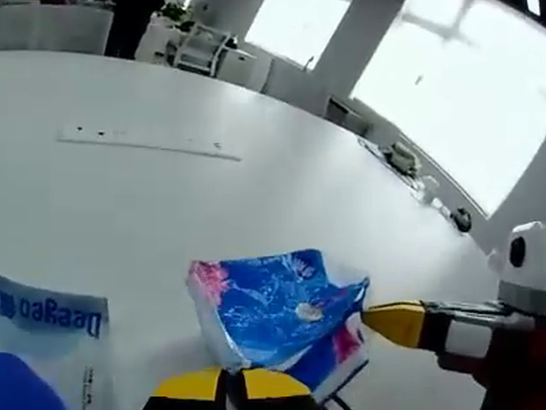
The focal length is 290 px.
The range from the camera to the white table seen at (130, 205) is 260 mm.
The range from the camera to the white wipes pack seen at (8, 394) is 76 mm.
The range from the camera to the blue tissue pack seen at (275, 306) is 153 mm.
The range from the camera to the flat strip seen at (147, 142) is 377 mm.
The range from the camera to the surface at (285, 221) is 382 mm.
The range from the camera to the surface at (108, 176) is 279 mm.
